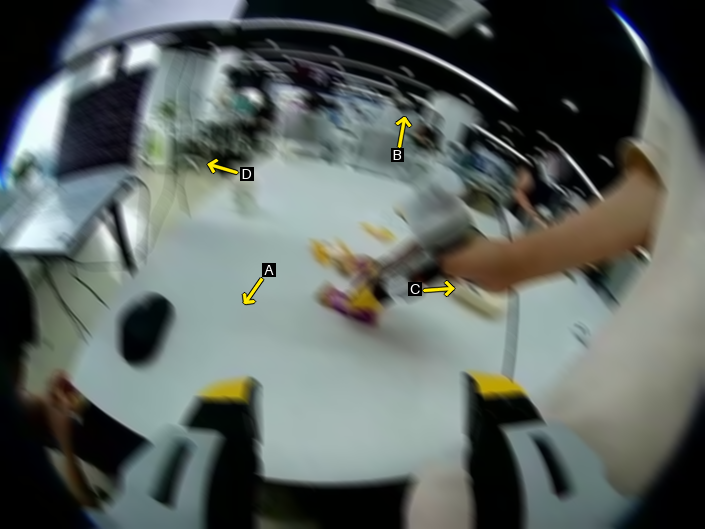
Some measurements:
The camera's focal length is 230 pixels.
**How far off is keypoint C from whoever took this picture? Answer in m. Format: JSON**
{"answer_m": 0.456}

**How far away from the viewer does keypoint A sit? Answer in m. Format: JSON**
{"answer_m": 0.297}

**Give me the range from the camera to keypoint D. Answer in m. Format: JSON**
{"answer_m": 2.876}

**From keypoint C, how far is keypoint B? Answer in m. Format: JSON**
{"answer_m": 2.232}

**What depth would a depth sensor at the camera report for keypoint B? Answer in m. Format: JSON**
{"answer_m": 1.990}

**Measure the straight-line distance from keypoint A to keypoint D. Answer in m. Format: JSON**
{"answer_m": 3.796}

